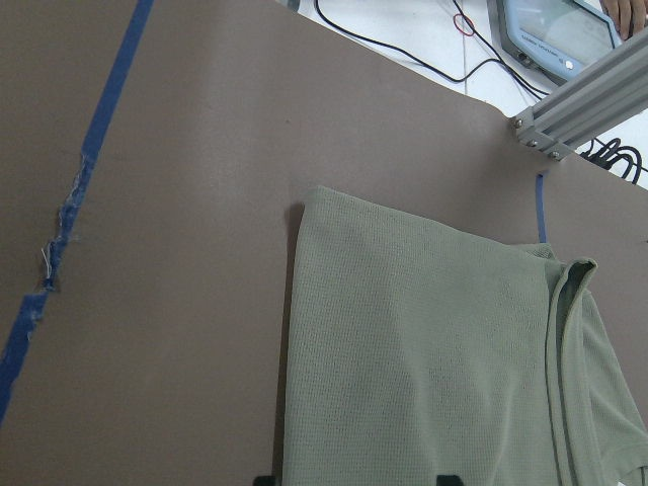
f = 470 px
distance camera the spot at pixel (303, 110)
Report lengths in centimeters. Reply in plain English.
Along the camera's viewing axis, the spot at pixel (303, 110) is 37.6 centimeters out.
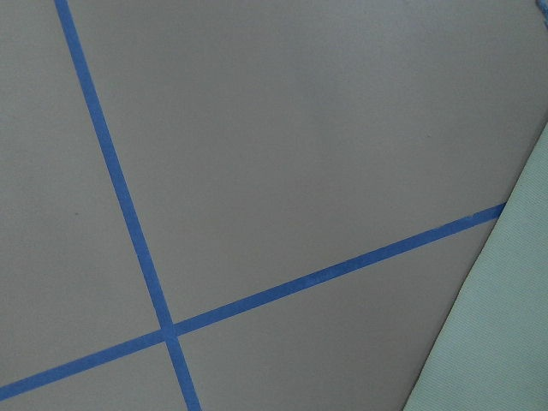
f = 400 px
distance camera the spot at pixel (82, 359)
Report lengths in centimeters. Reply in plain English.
Along the camera's viewing axis, the spot at pixel (82, 359) is 31.3 centimeters out.
